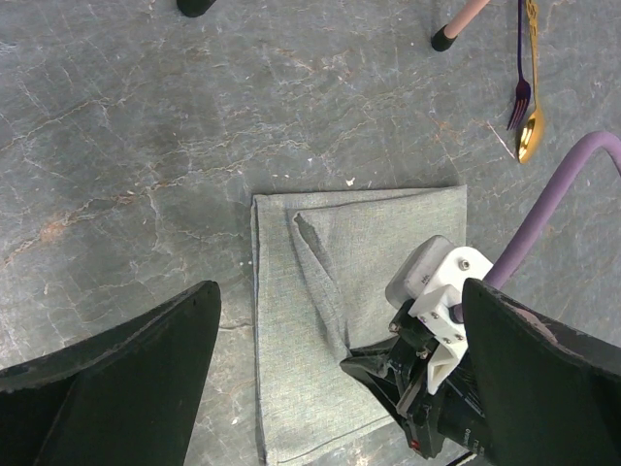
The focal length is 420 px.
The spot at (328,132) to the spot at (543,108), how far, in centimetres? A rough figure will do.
35 centimetres
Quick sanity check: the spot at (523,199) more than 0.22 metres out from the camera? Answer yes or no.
Yes
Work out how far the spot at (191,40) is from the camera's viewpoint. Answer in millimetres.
305 millimetres
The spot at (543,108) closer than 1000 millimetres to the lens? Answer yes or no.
Yes
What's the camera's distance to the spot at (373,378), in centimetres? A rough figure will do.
31 centimetres
